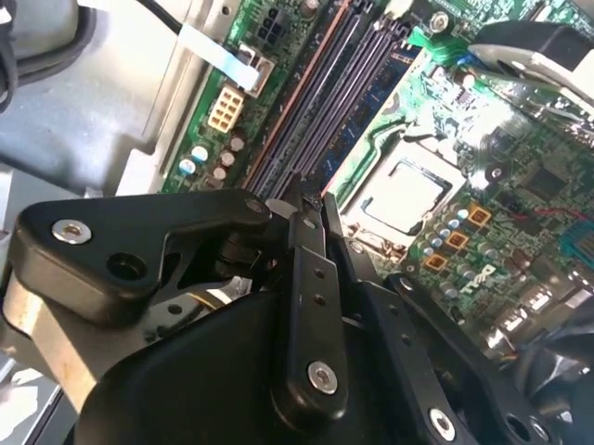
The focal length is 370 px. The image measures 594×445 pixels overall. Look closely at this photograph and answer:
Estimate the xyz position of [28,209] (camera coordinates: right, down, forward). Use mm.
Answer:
(-51, -2, 69)

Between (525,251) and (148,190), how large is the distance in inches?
9.13

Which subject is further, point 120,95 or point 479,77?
point 120,95

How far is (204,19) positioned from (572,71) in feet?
0.490

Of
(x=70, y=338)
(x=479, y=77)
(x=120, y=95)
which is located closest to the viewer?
(x=70, y=338)

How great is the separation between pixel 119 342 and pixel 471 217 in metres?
0.194

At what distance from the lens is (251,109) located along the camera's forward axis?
173 mm

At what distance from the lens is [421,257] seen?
0.738 ft

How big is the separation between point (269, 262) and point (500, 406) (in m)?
0.068

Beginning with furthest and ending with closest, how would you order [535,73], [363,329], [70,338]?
[535,73] > [363,329] > [70,338]

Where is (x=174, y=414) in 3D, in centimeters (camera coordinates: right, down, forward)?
(-1.8, 2.8, 5.3)

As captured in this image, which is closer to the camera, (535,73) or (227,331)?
(227,331)

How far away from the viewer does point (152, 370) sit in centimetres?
5.8

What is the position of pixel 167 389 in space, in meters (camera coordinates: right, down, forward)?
(-0.020, 0.026, 0.056)

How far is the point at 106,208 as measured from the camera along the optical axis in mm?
80

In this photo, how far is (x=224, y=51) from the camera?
5.91 inches

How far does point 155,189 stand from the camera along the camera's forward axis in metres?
0.207

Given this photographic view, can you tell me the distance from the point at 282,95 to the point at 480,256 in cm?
15.8

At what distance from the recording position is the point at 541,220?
0.217 m

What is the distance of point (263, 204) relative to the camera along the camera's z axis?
0.386 feet

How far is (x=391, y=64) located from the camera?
0.166 metres

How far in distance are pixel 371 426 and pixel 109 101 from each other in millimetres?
196

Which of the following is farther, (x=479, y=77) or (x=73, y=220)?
(x=479, y=77)
